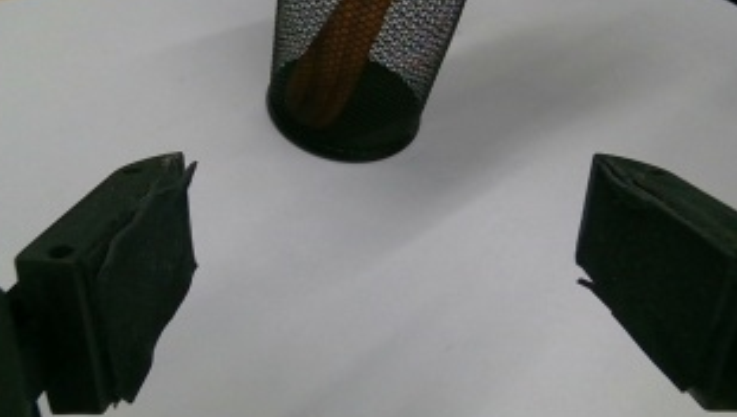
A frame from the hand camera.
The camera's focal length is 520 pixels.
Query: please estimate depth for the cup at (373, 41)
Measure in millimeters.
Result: 203 millimeters
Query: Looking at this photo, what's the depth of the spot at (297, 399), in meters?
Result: 0.180 meters
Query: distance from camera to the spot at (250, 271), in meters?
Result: 0.206 meters
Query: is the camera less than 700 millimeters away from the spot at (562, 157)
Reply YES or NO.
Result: YES
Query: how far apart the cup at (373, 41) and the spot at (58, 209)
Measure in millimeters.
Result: 144 millimeters
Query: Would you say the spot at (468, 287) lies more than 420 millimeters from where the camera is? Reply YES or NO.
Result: NO
